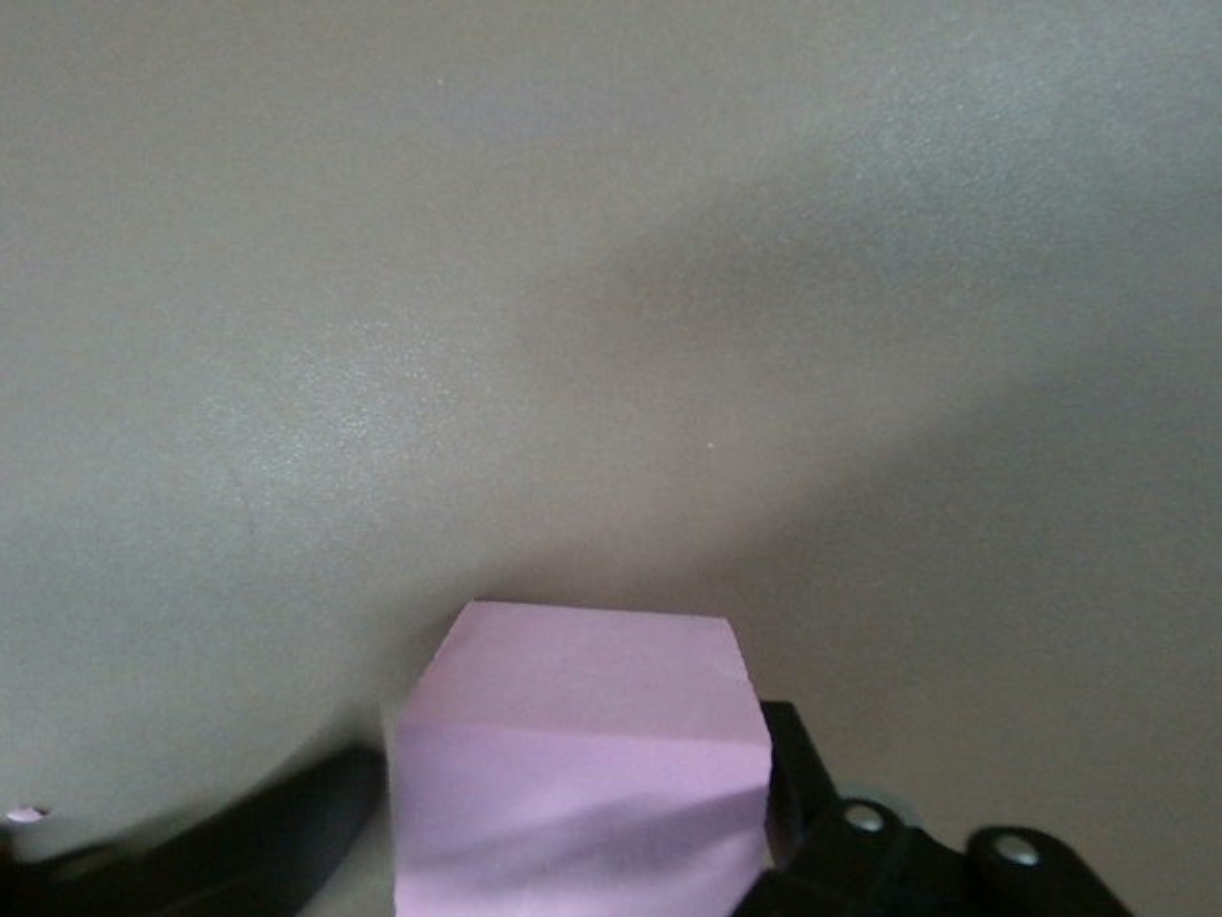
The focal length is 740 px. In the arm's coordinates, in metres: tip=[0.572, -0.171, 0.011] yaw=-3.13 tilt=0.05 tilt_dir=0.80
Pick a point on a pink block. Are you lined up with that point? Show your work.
Pink block: at (573, 765)
Spot straight below the gripper: (570, 746)
Gap right in the picture ≈ 0.005 m
Gap up in the picture ≈ 0.020 m (measured parallel to the ground, though from here the point appears below the landing spot)
Picture right, in the arm's axes = (cos(yaw), sin(yaw)) = (cos(-3.13), sin(-3.13)) = (-1.000, -0.012)
Picture up, in the arm's axes = (-sin(yaw), cos(yaw)) = (0.012, -1.000)
Move = gap right × picture right + gap up × picture up = 0.005 × (-1.000, -0.012) + 0.020 × (0.012, -1.000) = (-0.005, -0.020) m
Target = tip + move = (0.572, -0.171) + (-0.005, -0.020) = (0.567, -0.191) m
Distance to move = √((-0.005)² + (-0.020)²) = 0.021 m
Lined up (within 0.02 m)? 0.021 ≥ 0.02, so no
